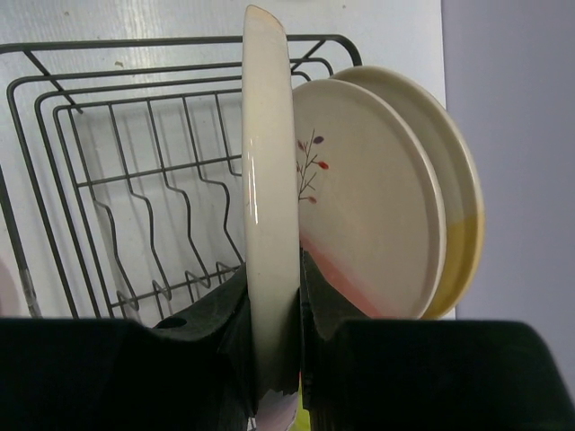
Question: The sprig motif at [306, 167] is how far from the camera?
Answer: 30.2 cm

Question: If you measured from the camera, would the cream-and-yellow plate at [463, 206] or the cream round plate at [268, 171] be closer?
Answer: the cream round plate

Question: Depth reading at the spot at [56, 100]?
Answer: 29.1 cm

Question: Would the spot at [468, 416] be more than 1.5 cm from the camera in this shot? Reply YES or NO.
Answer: YES

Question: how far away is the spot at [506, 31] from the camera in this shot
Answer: 38.6 cm

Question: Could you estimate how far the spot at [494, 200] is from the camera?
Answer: 44.5 cm

